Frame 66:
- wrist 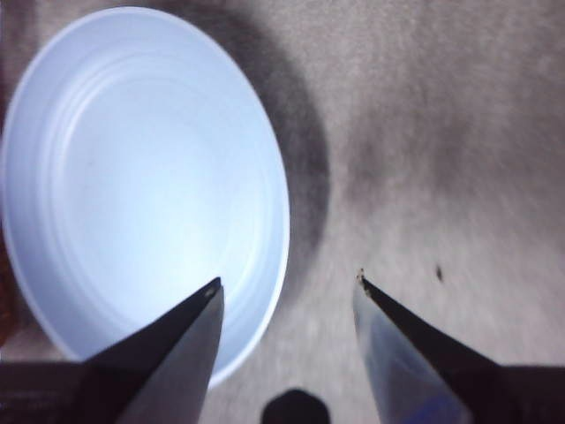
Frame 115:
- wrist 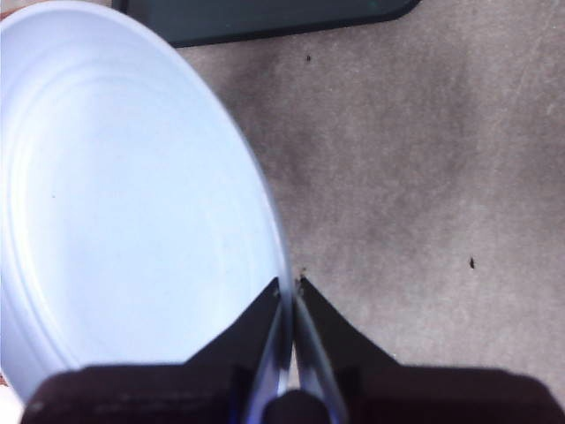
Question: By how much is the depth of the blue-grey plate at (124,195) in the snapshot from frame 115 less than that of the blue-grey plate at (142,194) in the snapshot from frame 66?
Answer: 2 inches.

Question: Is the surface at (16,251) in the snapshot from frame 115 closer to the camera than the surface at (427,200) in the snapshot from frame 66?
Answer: No.

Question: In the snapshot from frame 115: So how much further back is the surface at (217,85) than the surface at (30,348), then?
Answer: About 4 inches.

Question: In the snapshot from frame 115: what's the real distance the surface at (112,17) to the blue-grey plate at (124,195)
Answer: About 3 inches.

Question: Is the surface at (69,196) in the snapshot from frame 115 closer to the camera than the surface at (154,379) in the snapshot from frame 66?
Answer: No.

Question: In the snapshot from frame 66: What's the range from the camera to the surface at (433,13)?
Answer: About 6 inches.

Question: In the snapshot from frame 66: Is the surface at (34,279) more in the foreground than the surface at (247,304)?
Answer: No.

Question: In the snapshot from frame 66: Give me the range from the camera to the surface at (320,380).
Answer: About 8 inches.

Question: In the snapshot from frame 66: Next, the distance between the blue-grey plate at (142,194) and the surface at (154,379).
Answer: About 7 inches.

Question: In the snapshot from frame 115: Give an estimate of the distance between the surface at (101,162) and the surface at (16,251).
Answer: About 3 inches.

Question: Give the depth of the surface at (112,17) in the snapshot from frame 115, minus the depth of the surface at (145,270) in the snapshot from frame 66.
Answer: -4 inches.

